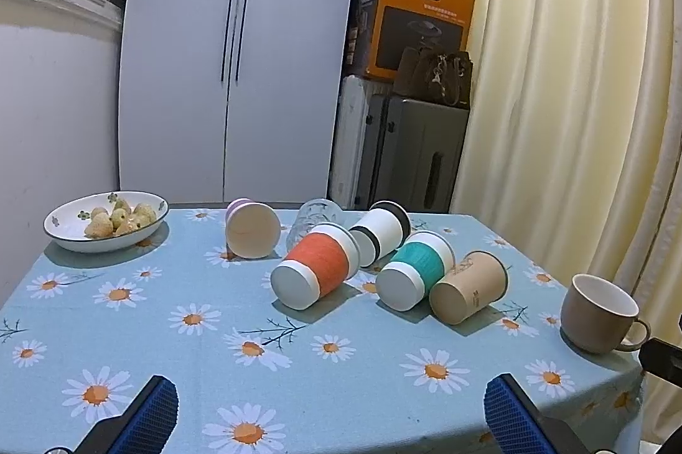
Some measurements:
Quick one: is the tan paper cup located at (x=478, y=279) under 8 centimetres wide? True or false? True.
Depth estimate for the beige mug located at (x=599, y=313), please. 35.8 centimetres.
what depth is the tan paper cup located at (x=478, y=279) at 41.6 centimetres.
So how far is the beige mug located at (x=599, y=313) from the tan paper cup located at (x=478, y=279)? 15.2 centimetres.
